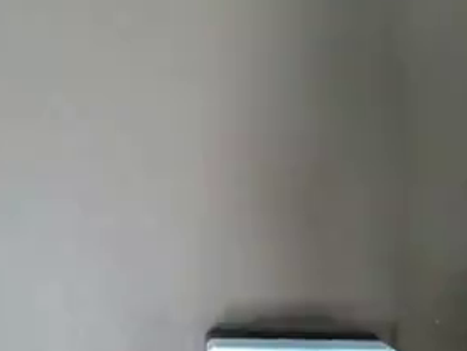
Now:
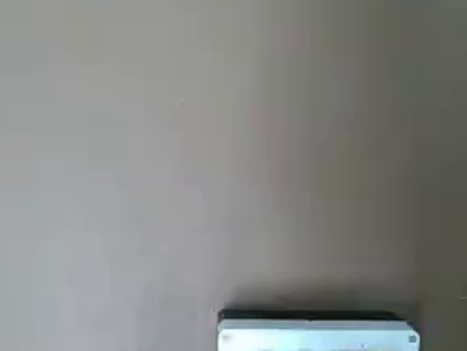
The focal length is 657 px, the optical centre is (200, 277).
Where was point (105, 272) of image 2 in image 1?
[96, 293]
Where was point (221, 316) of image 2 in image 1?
[209, 335]
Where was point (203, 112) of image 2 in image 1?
[192, 140]
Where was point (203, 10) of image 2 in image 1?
[193, 45]
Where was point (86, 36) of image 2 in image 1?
[82, 67]
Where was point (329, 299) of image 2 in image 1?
[312, 320]
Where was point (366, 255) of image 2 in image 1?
[347, 278]
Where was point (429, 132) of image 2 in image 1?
[405, 161]
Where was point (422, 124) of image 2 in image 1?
[399, 153]
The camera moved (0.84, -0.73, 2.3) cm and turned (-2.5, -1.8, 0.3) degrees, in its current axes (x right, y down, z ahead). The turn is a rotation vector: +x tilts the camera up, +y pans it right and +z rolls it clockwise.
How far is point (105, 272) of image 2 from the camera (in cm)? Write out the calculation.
In image 1: (96, 293)
Lens distortion: small
Without the rotation = (96, 293) rotated by (2.5, 1.8, -0.3) degrees = (117, 265)
Shift in x = 117 - 105 = 12 px
Pixels from centre = 117 - 200 = -83 px
Depth = (focal length * move right - pixels from centre * move ahead) / shift = (657 * 0.84 - (-83) * 2.3) / 12 = (551.88 - (-190.9)) / 12 = 742.78 / 12 = 61.9 cm
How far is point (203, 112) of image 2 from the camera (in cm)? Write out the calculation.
In image 1: (192, 140)
Lens distortion: small
Without the rotation = (192, 140) rotated by (2.5, 1.8, -0.3) degrees = (212, 110)
Shift in x = 212 - 203 = 9 px, too small to triangulate
Estimated depth: about 58.1 cm
